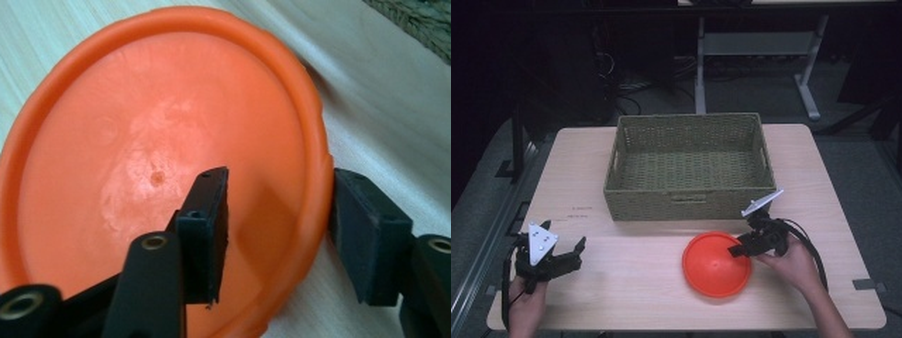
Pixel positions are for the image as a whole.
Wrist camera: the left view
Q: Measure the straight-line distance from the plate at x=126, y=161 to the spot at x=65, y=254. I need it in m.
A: 0.048 m
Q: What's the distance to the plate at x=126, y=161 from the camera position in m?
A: 0.140 m
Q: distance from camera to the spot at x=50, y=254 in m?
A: 0.139 m
